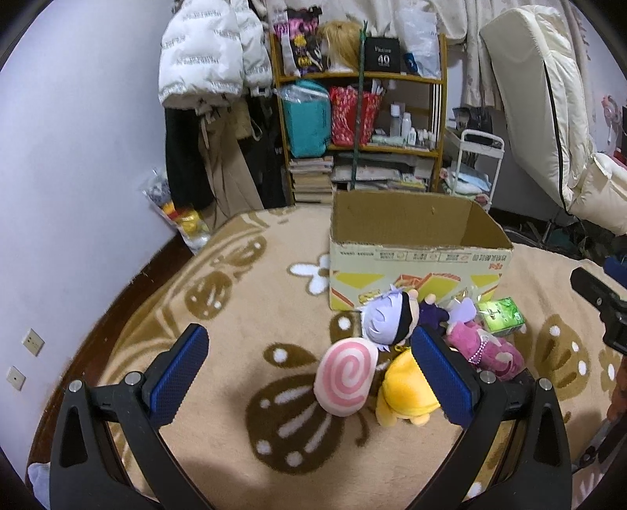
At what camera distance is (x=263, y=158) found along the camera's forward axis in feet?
3.561

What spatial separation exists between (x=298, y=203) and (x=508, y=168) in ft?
3.983

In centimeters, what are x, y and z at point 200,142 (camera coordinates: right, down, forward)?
(-44.1, -45.9, 82.9)

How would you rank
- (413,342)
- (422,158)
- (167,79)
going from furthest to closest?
(422,158), (167,79), (413,342)

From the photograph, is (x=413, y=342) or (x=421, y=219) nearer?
(x=413, y=342)

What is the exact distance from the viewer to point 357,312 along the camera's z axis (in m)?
0.311

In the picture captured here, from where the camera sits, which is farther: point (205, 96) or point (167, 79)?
point (205, 96)

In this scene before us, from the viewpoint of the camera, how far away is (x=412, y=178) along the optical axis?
3.283 feet

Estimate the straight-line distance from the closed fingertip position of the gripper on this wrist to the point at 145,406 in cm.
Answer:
9.5

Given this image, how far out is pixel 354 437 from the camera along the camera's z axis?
196mm

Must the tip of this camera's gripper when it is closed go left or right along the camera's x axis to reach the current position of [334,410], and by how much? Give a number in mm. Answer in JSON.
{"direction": "right", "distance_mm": 23}

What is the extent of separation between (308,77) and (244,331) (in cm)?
94.1

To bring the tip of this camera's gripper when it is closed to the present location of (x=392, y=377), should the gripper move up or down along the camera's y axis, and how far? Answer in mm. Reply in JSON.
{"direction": "down", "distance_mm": 89}

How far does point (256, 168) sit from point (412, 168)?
747mm

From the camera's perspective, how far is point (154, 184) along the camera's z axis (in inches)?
34.55

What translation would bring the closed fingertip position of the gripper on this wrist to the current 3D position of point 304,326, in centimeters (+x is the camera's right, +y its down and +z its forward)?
(-0.7, 5.5, 17.1)

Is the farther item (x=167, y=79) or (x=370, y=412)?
(x=167, y=79)

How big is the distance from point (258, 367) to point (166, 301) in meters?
0.223

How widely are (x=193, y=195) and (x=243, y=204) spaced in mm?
249

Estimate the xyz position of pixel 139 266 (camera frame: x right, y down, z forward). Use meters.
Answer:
(-0.833, 0.052, 0.966)

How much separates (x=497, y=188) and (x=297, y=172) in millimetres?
1153

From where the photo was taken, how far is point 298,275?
1.235 ft

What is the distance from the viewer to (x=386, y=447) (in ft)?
0.596

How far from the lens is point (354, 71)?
0.754 meters

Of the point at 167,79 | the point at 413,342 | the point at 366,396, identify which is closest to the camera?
the point at 413,342

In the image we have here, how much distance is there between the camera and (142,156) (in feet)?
2.759

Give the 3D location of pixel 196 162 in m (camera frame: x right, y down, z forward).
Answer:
(-0.464, -0.381, 0.856)
